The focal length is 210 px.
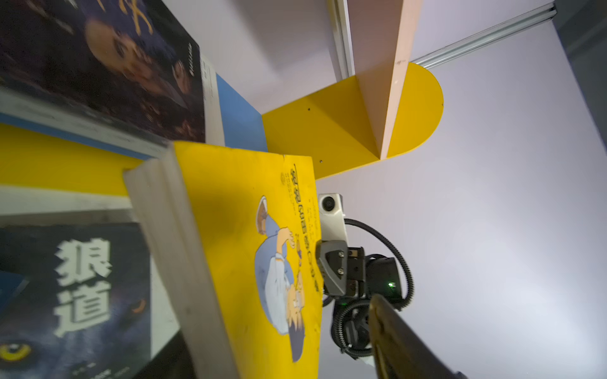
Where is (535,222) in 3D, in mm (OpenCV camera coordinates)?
(657, 93, 590)

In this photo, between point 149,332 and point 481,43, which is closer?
point 149,332

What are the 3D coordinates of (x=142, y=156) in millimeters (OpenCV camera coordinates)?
(-168, -30, 231)

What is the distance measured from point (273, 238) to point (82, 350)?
294mm

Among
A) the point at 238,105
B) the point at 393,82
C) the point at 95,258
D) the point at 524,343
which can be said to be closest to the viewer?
the point at 393,82

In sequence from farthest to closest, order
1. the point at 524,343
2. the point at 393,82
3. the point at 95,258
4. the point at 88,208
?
1. the point at 524,343
2. the point at 88,208
3. the point at 95,258
4. the point at 393,82

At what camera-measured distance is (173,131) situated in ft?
0.717

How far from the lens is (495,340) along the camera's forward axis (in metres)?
0.610

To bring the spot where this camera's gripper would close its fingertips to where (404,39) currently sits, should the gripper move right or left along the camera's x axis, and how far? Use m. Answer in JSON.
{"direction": "right", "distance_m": 0.078}

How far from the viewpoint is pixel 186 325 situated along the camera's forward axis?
61 millimetres

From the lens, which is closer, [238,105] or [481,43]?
[238,105]

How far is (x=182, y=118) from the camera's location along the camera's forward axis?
0.768 ft

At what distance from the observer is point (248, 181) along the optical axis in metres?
0.095

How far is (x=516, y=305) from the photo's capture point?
0.597 meters

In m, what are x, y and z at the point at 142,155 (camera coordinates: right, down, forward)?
(-0.166, -0.031, 0.228)

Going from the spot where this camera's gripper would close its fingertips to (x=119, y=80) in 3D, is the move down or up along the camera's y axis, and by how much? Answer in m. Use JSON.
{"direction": "up", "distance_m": 0.134}

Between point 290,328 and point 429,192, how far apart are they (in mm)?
695

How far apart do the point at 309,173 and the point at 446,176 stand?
23.69 inches

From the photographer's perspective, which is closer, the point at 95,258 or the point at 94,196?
the point at 95,258

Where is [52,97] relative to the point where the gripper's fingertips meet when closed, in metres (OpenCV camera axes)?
(-0.157, -0.105, 0.042)

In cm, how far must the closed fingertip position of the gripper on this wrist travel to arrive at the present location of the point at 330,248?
18.1

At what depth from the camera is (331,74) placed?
62.6cm

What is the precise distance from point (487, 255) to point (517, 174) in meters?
0.230

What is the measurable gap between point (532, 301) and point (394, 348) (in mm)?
832

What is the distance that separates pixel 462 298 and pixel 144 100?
86.3cm

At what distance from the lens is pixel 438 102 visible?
0.429 m

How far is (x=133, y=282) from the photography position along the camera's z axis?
0.294 m
